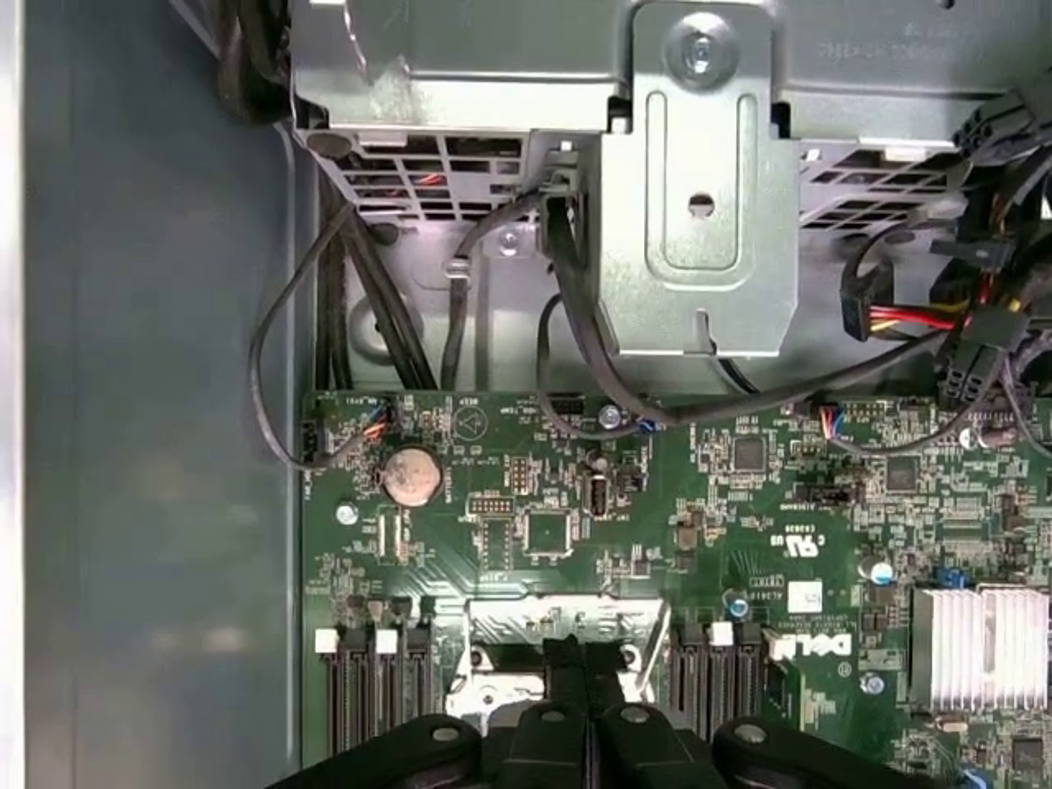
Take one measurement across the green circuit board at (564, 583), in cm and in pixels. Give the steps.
Actual size ≈ 22.5 cm
Edges: (303, 575), (909, 595)
Apparent size = √((909 - 303)² + (595 - 575)²) = 606 px
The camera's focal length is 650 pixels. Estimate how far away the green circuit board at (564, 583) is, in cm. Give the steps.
Depth = focal length · actual size / apparent size = 650 · 22.5 / 606 = 24.1 cm
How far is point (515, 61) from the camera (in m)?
0.153
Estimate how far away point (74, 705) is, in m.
0.111
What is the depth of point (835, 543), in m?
0.241
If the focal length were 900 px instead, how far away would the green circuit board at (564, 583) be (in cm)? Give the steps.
Depth = focal length · actual size / apparent size = 900 · 22.5 / 606 = 33.4 cm
